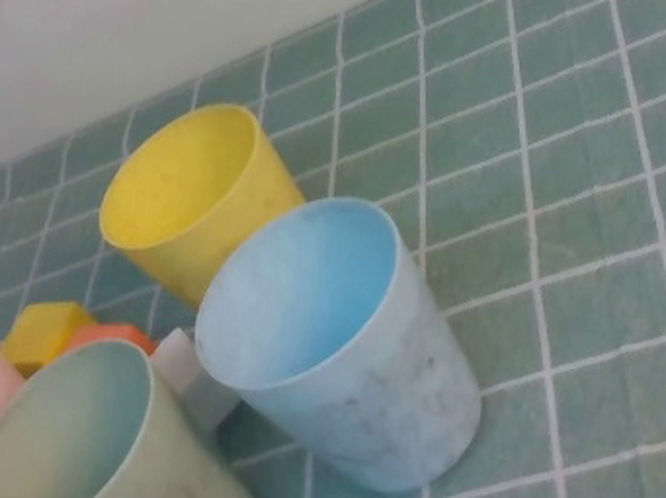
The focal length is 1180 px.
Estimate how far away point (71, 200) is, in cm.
69.5
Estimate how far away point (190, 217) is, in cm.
52.9
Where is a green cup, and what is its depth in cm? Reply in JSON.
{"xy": [81, 456], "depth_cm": 44.7}
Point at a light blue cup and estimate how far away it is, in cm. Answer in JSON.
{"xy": [319, 323], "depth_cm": 44.0}
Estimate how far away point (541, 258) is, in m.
0.468
